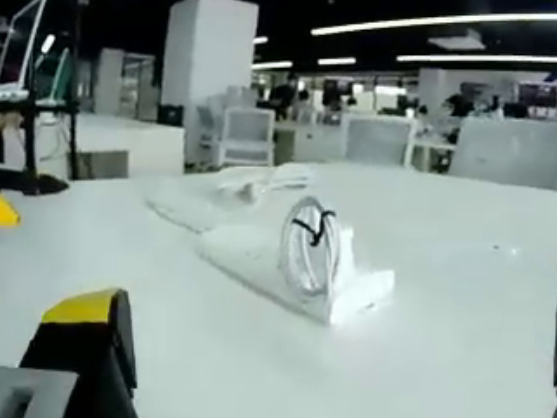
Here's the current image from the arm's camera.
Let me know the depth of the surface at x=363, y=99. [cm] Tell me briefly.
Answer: The range from the camera to the surface at x=363, y=99 is 431.9cm.
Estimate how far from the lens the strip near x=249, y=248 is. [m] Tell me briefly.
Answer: Measured from the camera, the strip near x=249, y=248 is 0.370m away.
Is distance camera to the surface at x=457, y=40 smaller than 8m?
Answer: yes
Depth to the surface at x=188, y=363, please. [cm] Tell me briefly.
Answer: Along the camera's viewing axis, the surface at x=188, y=363 is 23.2cm out.
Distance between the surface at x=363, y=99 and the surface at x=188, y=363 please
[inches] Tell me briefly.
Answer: The distance separating the surface at x=363, y=99 and the surface at x=188, y=363 is roughly 176.4in.
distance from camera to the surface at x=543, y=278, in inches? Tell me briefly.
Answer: The z-distance from the camera to the surface at x=543, y=278 is 12.8in.
